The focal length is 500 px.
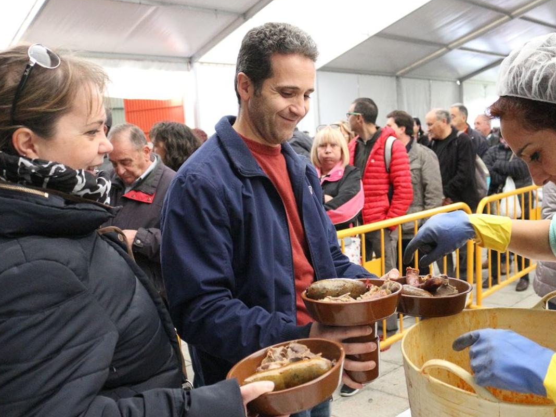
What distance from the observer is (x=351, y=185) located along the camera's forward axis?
444 cm

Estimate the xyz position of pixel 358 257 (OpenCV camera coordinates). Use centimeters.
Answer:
(64, 39, 391)

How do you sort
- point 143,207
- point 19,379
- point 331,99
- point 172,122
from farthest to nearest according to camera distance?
point 331,99 > point 172,122 > point 143,207 > point 19,379

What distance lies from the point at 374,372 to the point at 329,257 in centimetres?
49

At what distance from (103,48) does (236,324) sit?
29.0ft

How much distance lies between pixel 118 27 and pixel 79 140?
835 cm

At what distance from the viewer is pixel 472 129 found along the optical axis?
7.01 metres

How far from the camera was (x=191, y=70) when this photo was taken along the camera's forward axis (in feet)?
34.5

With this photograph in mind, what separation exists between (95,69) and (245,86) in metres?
0.57

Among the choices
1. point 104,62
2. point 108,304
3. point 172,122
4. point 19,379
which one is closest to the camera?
point 19,379

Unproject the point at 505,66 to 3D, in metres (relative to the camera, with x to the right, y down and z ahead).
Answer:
(0.64, -0.40, 1.37)

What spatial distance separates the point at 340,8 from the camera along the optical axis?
34.7 ft

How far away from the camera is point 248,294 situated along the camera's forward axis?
63.3 inches

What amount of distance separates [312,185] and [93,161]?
3.03 feet

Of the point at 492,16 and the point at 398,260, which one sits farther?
the point at 492,16

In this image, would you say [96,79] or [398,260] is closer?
[96,79]

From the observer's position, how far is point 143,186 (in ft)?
11.3

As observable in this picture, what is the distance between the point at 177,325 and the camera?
1.58 meters

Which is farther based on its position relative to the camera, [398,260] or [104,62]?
[104,62]

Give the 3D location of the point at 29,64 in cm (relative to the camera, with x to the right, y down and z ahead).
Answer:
(-57, -33, 118)

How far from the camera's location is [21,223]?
3.49ft

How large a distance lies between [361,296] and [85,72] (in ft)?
3.20

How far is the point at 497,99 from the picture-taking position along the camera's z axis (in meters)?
1.42
